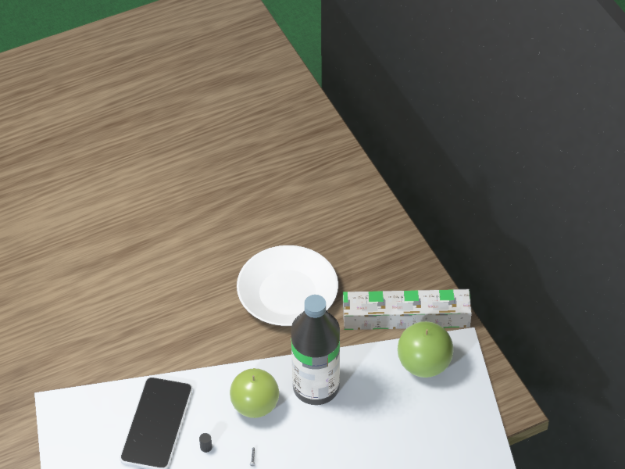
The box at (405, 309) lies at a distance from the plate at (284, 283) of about 0.7 feet.
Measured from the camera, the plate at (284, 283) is 8.4 feet away.
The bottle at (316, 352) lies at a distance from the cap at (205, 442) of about 0.7 feet.
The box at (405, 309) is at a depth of 8.2 feet.
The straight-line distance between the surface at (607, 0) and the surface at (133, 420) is 2.9 feet.
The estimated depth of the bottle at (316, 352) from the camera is 7.6 feet.
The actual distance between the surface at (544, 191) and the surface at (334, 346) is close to 1.4 feet.
